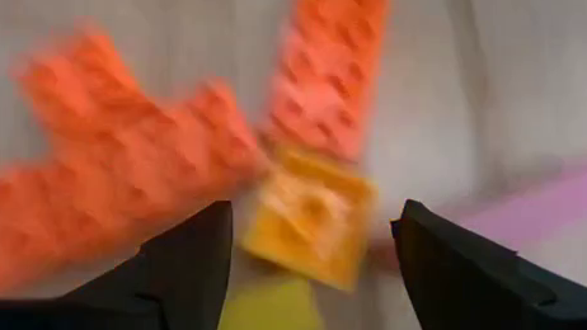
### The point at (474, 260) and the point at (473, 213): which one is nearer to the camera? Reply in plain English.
the point at (474, 260)

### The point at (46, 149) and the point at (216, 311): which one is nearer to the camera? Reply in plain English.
the point at (216, 311)

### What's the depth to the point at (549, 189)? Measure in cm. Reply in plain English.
Maybe 14.5 centimetres.

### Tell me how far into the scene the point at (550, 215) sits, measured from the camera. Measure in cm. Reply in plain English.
Around 14.4 centimetres.

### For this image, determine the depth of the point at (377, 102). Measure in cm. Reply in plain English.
Depth: 14.8 centimetres.

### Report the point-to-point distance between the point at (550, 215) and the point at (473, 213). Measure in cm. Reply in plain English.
Roughly 2.7 centimetres.

